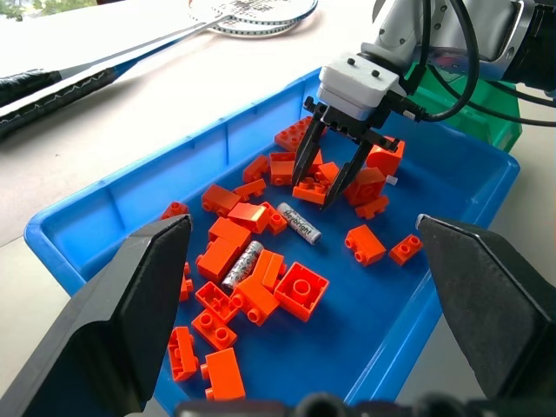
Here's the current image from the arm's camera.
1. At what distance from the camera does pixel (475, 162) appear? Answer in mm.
Seen from the camera, pixel (475, 162) lies at a depth of 324mm.
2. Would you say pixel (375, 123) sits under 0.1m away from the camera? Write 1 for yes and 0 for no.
0
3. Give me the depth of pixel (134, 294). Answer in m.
Pixel (134, 294) sits 0.064m from the camera.
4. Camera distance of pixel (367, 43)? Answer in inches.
The range from the camera to pixel (367, 43) is 9.7in.
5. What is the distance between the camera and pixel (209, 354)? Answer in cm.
The z-distance from the camera to pixel (209, 354) is 21.7cm.
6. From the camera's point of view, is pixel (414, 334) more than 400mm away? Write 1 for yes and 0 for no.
0
